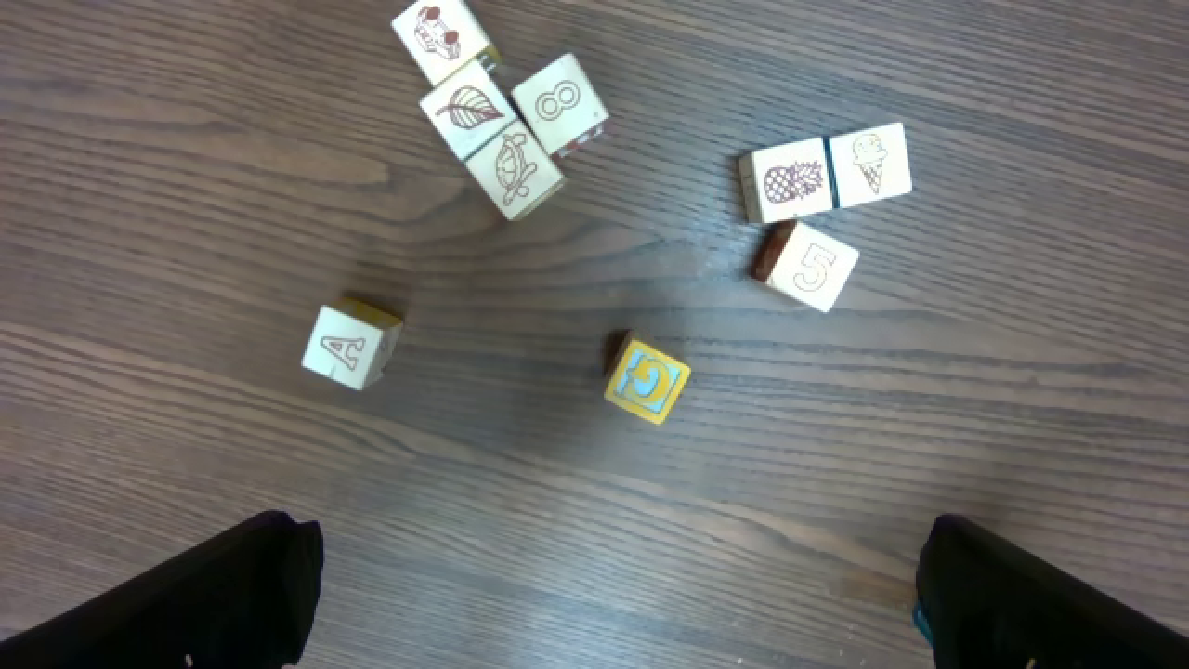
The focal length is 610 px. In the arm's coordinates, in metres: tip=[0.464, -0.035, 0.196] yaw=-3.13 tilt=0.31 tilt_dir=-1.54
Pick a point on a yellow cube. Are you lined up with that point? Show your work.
Yellow cube: pixel (651, 374)
Spot straight below the gripper: (598, 344)
Error right in the image: about 0.023 m
Error up in the image: about -0.008 m
Image right, in the arm's axes = (cos(yaw), sin(yaw)) = (cos(-3.13), sin(-3.13)) = (-1.000, -0.012)
Image up, in the arm's axes = (-sin(yaw), cos(yaw)) = (0.012, -1.000)
Move = error right * image right + error up * image up = 0.023 * (-1.000, -0.012) + (-0.008) * (0.012, -1.000) = (-0.023, 0.008) m
Goal = tip + move = (0.464, -0.035) + (-0.023, 0.008) = (0.441, -0.027) m
Distance to move = sqrt((-0.023)^2 + 0.008^2) = 0.024 m
Lined up (within 0.02 m)? 0.024 >= 0.02, so no
